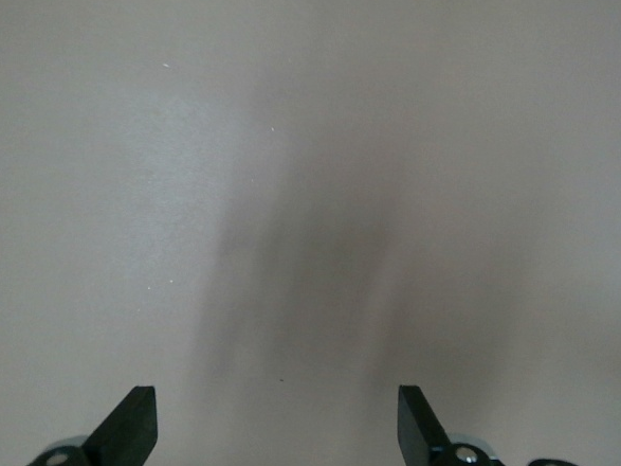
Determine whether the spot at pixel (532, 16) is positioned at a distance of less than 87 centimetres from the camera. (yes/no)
yes

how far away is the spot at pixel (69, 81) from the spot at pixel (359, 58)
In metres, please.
0.222

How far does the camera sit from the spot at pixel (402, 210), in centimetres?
35.4

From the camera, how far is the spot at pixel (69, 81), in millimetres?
296

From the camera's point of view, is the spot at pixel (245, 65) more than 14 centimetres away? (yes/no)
yes

